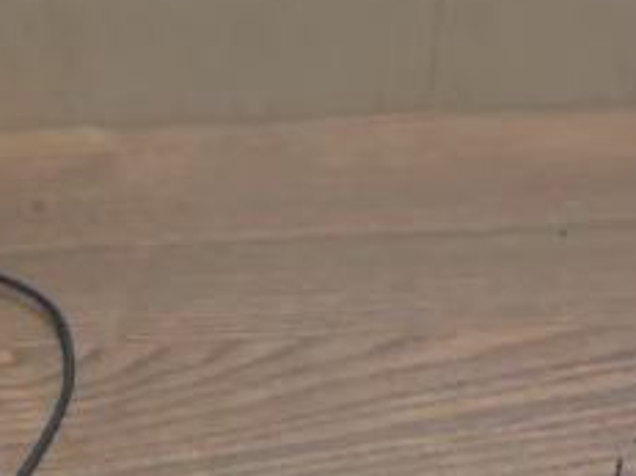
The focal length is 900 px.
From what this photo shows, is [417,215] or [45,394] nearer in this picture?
[45,394]

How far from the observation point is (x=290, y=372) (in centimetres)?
38.6

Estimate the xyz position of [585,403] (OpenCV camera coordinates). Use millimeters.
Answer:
(106, 67, 377)

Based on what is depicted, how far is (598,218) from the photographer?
20.06 inches

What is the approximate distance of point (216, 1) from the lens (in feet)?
1.914

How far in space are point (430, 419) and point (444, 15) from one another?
33.2cm

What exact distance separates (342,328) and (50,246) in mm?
167

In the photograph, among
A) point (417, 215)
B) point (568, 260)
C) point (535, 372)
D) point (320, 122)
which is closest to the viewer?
point (535, 372)

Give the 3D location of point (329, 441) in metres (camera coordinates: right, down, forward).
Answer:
(0.003, 0.079, 0.351)

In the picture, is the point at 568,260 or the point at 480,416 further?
the point at 568,260

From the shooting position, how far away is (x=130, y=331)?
0.407 metres

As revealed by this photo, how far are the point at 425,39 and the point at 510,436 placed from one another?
333 millimetres

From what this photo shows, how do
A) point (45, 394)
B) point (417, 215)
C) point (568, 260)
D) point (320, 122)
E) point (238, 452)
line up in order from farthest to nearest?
point (320, 122) → point (417, 215) → point (568, 260) → point (45, 394) → point (238, 452)

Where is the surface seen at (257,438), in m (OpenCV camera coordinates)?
(-0.024, 0.079, 0.350)

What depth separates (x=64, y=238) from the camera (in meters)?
0.478

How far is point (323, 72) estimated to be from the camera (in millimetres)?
617

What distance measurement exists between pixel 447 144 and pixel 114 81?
225 millimetres

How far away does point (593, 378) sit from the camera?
391 millimetres

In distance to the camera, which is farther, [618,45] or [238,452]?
[618,45]

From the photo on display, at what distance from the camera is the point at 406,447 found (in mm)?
350

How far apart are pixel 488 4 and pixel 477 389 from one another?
318 mm

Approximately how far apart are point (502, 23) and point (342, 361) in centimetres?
32.0

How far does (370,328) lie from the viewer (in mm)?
416
